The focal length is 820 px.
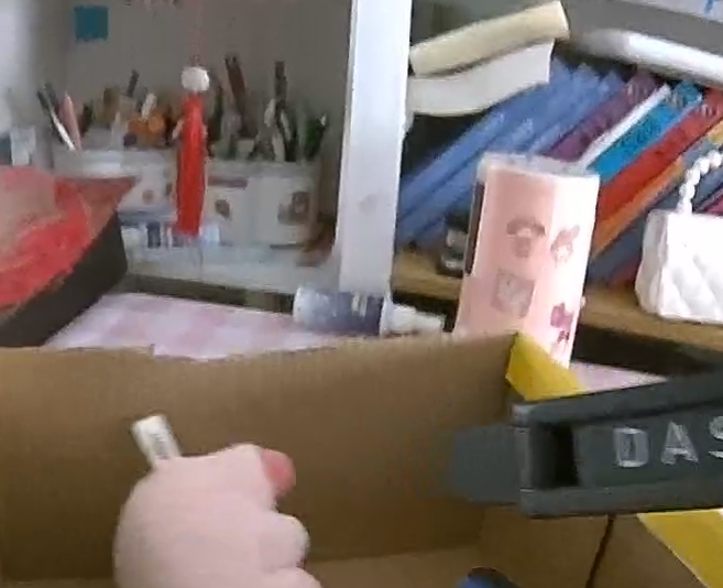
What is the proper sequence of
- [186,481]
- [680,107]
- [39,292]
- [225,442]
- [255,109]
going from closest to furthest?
[186,481] → [225,442] → [39,292] → [680,107] → [255,109]

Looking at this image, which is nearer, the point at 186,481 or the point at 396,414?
the point at 186,481

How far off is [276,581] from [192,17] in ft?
2.530

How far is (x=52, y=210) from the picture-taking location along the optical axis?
0.644m

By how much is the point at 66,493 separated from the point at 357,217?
1.254 ft

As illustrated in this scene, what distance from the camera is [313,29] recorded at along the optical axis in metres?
0.873

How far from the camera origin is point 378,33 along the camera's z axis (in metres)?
0.599

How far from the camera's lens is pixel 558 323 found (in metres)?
0.538

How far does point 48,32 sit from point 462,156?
0.505 metres

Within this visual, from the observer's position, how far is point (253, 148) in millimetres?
821

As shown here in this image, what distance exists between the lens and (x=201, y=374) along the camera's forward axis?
322 mm

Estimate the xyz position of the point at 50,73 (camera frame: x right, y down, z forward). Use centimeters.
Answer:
(-35.2, -26.5, 88.6)

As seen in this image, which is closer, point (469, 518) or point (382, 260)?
point (469, 518)

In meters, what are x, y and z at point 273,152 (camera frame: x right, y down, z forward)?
(-0.086, -0.142, 0.814)

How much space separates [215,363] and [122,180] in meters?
0.426

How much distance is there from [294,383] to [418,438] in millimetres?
66

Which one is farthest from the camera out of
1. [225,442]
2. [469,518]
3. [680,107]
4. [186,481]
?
[680,107]

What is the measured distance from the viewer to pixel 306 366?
33.4 cm

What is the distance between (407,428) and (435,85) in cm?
37.2

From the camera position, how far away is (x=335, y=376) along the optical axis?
0.339m

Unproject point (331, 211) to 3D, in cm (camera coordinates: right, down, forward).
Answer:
(-2.9, -8.3, 83.1)

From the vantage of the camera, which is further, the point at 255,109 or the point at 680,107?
the point at 255,109

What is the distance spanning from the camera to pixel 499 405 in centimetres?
36.9
